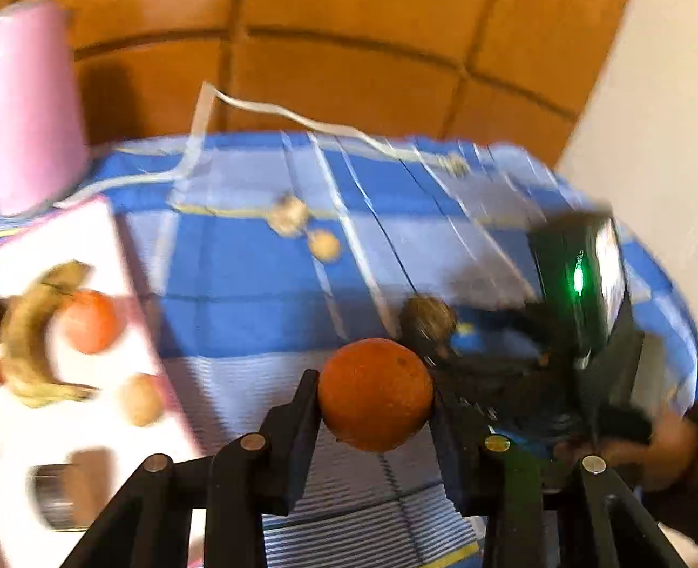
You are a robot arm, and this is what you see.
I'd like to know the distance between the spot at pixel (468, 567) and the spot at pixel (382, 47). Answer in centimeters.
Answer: 59.9 cm
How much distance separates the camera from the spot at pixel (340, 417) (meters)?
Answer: 0.096 m
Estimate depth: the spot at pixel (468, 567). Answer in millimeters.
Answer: 124 mm
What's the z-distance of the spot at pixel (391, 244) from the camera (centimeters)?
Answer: 32.0 cm
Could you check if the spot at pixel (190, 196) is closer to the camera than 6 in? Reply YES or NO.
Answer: NO
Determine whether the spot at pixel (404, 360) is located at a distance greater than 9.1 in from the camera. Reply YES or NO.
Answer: NO
